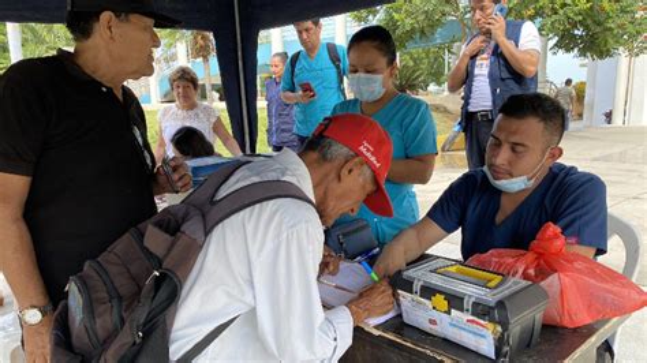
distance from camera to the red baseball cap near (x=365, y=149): 4.8 ft
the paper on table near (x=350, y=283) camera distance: 5.6 ft
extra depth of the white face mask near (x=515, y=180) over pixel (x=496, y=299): 1.3 ft
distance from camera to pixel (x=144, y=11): 5.5 ft
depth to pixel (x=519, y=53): 8.1 ft
